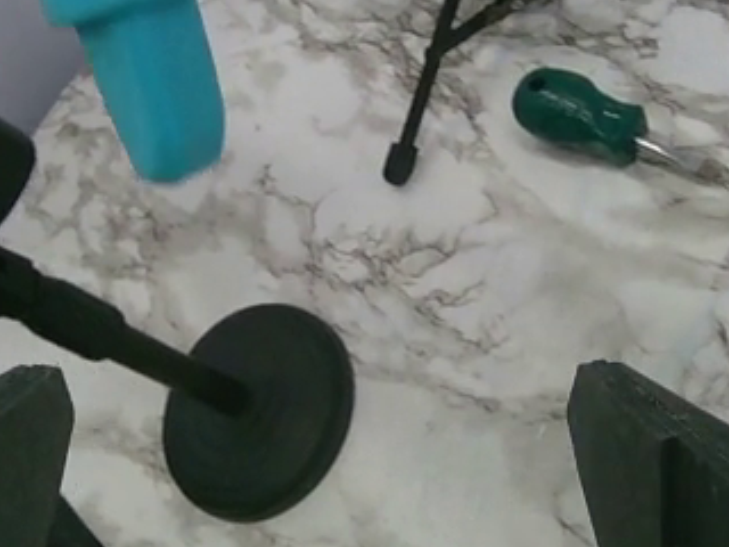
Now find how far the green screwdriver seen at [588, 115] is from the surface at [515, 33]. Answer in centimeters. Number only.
9.8
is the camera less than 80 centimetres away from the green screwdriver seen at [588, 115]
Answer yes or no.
Yes.
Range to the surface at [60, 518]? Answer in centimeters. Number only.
49.5
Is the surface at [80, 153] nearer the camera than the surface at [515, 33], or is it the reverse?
surface at [515, 33]
